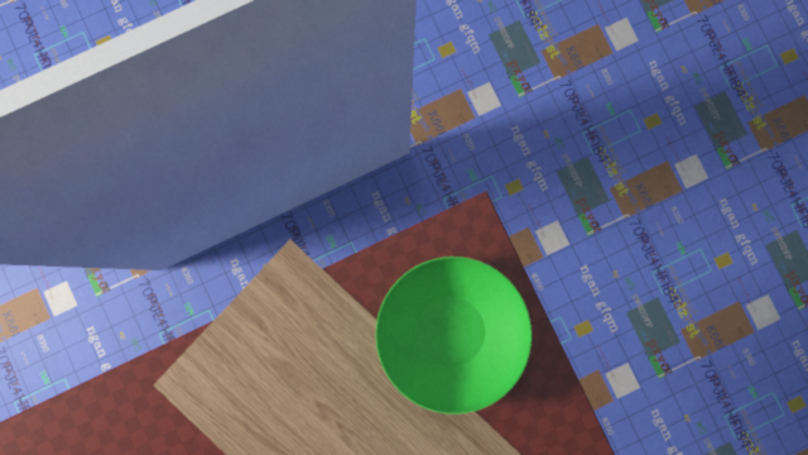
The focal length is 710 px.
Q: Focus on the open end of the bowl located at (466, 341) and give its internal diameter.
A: 16 centimetres.
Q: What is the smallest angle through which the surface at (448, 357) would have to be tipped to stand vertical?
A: 90°.
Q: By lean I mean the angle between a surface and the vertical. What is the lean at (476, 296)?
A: 62°.
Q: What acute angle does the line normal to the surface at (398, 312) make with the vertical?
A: 36°.
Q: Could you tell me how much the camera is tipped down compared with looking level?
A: 86°.
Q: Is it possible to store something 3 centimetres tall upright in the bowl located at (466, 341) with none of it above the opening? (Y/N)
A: Y.
